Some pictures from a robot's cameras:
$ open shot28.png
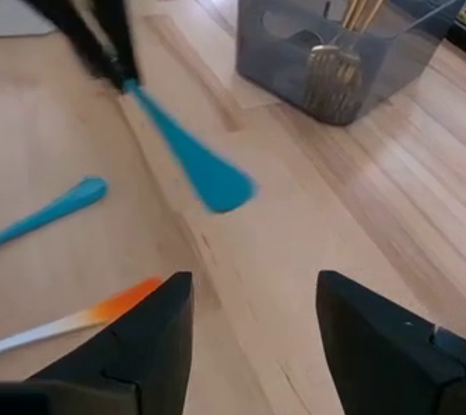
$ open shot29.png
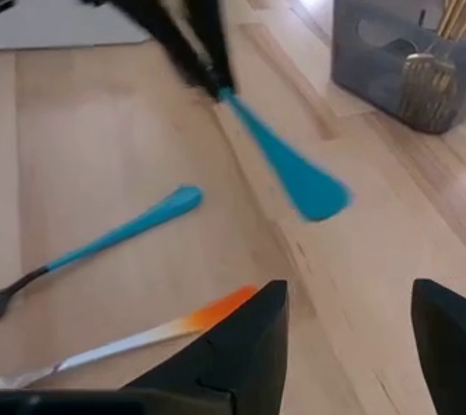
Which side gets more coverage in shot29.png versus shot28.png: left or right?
left

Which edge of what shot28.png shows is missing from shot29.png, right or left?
right

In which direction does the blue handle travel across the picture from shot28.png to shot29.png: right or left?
right

